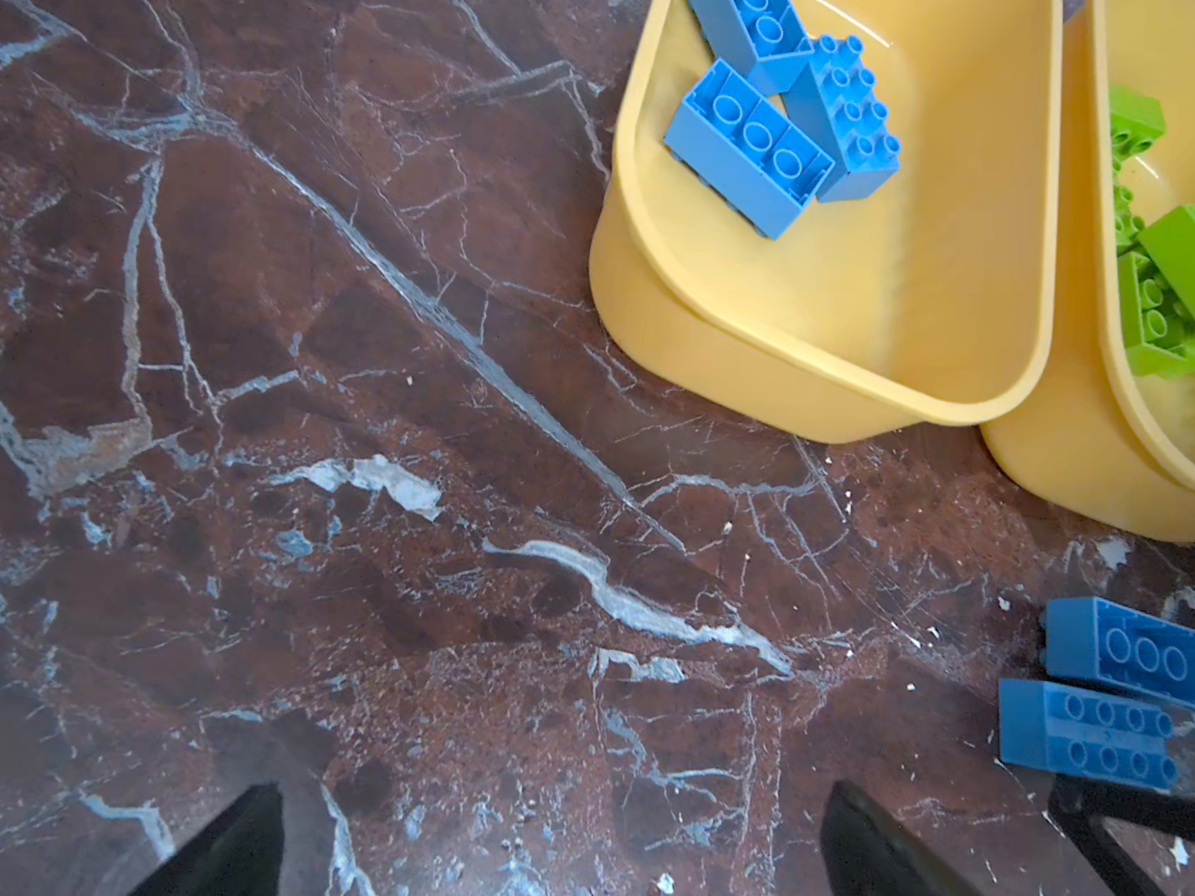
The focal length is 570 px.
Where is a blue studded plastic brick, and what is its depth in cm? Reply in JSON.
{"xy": [1081, 733], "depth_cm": 22.3}
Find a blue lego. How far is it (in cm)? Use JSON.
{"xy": [751, 154], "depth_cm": 23.1}
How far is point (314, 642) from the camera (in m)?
0.18
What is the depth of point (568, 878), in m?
0.18
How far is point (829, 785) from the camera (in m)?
0.21
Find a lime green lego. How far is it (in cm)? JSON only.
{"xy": [1192, 244], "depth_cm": 26.4}
